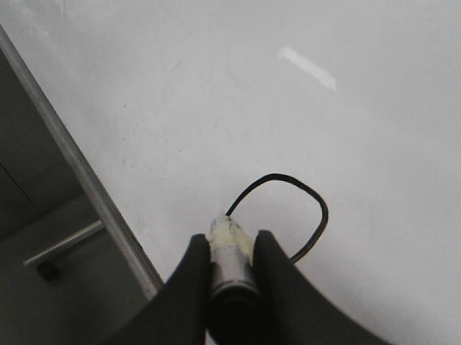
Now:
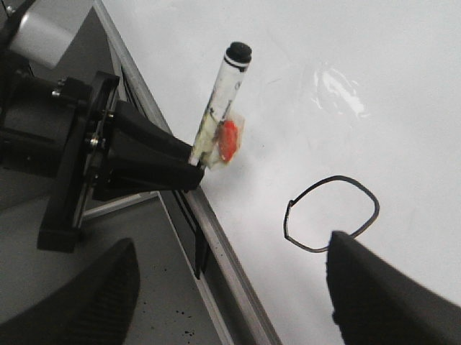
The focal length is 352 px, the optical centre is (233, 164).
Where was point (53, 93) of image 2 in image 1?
moved
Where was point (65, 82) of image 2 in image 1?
moved
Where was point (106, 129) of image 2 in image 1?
moved
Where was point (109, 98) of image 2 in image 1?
moved
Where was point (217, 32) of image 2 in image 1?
[107, 17]
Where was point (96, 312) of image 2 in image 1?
on the gripper
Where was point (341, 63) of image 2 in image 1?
[249, 24]
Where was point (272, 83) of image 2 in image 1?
[176, 68]
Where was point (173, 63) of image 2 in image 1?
[68, 66]
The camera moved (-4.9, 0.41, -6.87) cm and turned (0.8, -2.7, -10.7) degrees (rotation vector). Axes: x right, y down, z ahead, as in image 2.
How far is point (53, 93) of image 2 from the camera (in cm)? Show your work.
Same point in image 1: it moved, so can't triangulate
Estimated depth ≈ 20.6 cm
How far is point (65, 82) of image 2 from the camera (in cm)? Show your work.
Same point in image 1: it moved, so can't triangulate
Estimated depth ≈ 21.1 cm
